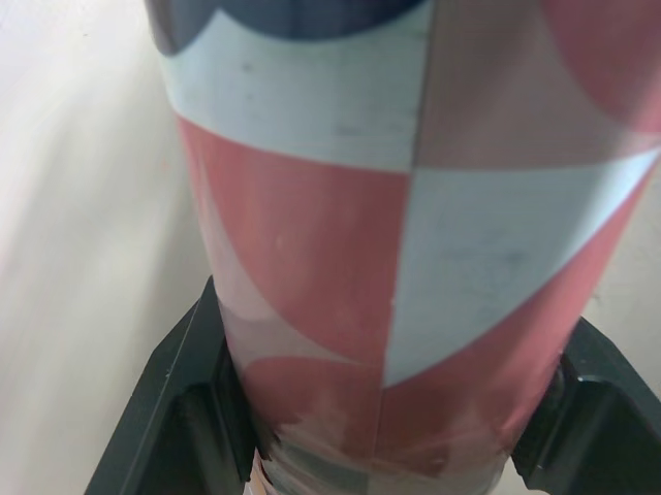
(1) How far does the camera sit from the spot at (230, 359)?
Solution: 2.5 in
(2) Is the spot at (30, 249) more remote from the camera than the spot at (228, 467)?
Solution: Yes
(3) Less than 1 in between the lens and the spot at (210, 431)?
Solution: No
(4) How far back from the lens is the spot at (341, 167)?
Solution: 1.8 in
(5) Determine the distance from the spot at (210, 431) to the spot at (341, 167).
Solution: 1.7 in
(6) For the log: distance between the spot at (230, 359) and the spot at (256, 394)?
Solution: 0.3 in
(7) How far away does the spot at (256, 394) sit from the point where this was shot?
Solution: 2.4 in
(8) Can you measure the spot at (349, 105) to the spot at (228, 467)?
Solution: 2.3 in
